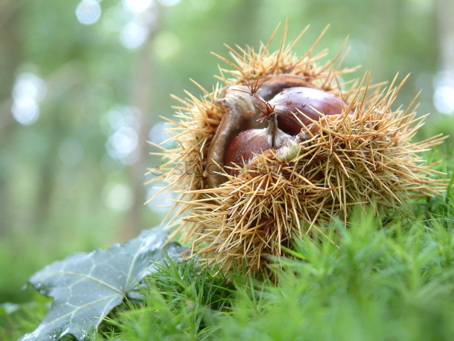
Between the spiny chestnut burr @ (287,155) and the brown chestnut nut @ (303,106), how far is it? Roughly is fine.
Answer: 2 cm
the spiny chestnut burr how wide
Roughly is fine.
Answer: 8 cm
